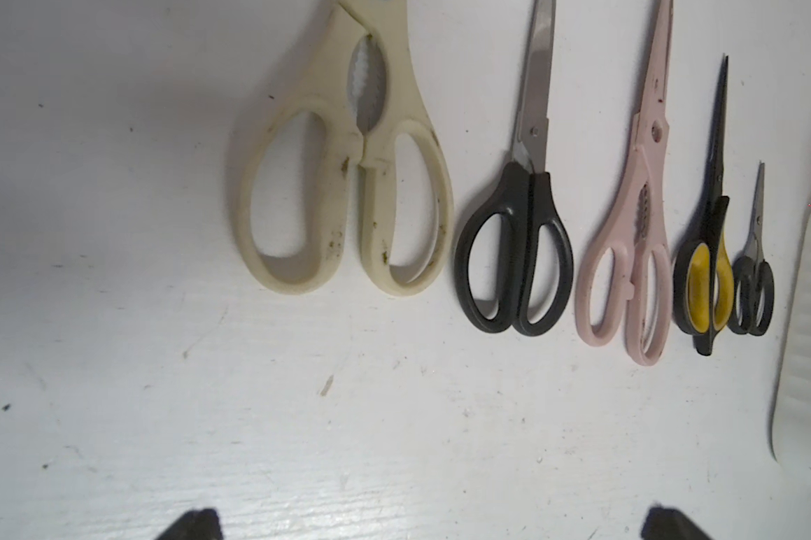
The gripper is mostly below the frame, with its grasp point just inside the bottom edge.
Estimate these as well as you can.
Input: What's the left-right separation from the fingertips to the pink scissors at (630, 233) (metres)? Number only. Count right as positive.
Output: +0.108
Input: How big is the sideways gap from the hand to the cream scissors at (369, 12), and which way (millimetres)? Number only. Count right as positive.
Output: -24
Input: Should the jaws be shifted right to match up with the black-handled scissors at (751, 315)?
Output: Yes.
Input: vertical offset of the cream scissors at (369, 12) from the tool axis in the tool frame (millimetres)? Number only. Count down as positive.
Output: -86
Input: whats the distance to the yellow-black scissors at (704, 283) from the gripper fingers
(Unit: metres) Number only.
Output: 0.265
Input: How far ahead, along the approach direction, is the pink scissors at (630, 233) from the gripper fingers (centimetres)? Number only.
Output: 17.6
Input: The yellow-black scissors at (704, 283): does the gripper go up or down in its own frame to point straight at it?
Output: down
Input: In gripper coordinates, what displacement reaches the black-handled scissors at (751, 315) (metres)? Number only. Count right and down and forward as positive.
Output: [+0.228, +0.097, +0.223]
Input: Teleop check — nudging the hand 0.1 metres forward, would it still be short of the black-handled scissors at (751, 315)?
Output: Yes.
